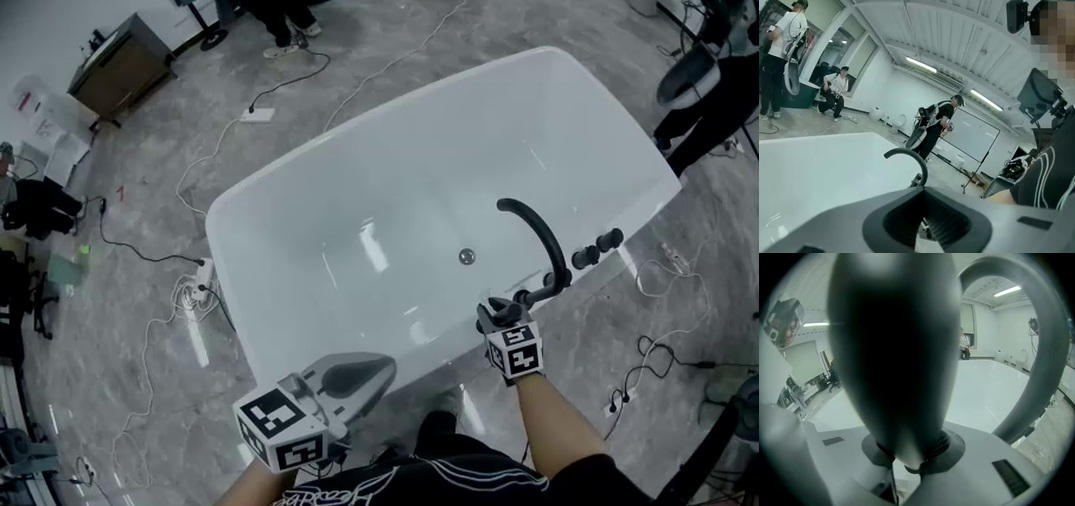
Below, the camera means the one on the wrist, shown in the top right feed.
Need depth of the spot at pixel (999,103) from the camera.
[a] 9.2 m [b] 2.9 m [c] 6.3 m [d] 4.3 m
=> b
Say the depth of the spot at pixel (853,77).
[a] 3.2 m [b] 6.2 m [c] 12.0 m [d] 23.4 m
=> a
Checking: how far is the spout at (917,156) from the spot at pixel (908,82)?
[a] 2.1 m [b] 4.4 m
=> b
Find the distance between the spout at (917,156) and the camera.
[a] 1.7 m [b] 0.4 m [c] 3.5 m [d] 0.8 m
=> b
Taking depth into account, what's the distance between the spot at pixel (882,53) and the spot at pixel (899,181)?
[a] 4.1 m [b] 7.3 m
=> a
